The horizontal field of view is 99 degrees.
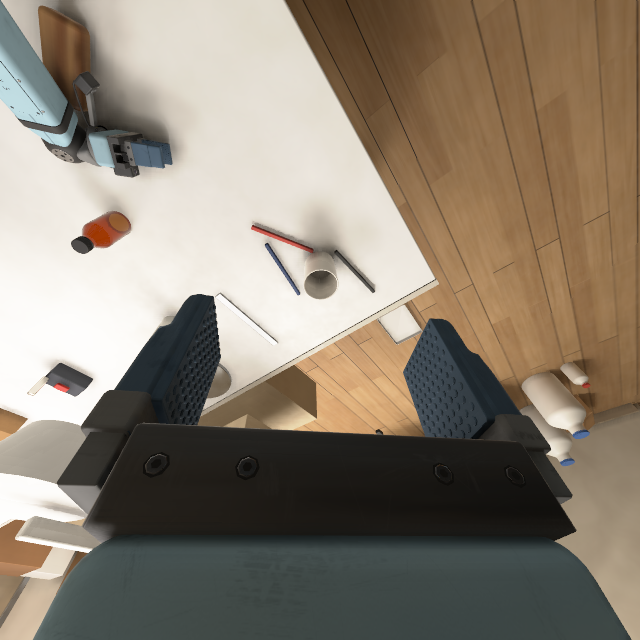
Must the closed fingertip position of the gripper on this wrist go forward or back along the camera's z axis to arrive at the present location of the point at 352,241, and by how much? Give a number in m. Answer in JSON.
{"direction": "forward", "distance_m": 0.604}

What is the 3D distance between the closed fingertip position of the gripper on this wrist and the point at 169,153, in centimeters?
64.8

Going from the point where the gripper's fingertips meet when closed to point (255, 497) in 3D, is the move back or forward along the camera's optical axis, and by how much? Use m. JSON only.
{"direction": "back", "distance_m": 0.079}

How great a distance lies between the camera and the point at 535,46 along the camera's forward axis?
1.128 meters

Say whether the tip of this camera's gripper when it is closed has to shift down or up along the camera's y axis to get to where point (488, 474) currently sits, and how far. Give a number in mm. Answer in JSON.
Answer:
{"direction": "down", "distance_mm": 27}

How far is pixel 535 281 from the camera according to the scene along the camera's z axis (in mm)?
1834

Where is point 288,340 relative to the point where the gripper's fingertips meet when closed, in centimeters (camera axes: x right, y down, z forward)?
(-11.0, 6.2, 81.8)

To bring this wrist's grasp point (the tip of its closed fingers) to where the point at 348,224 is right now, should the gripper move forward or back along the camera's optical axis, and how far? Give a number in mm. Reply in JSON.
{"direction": "forward", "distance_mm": 575}

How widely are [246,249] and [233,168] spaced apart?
19.4 cm

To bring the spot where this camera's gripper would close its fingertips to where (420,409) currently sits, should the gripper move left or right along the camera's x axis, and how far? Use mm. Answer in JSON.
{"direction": "right", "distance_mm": 46}

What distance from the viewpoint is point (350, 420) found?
9.193ft

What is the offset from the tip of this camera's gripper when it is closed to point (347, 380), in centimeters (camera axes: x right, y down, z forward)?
(24.2, 52.5, 227.7)

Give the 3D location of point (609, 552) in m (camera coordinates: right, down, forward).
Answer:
(2.443, 1.962, 2.304)

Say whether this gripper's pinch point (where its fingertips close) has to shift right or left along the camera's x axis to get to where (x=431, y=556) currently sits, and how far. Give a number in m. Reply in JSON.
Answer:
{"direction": "right", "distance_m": 0.020}

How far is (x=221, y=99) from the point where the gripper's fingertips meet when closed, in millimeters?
641

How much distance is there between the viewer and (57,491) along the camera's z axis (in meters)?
0.526

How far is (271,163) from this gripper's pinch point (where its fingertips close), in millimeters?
615

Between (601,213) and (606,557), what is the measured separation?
111.21 inches

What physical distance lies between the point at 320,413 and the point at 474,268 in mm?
1862

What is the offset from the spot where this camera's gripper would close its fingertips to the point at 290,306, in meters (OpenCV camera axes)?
(-0.093, -0.051, 0.729)
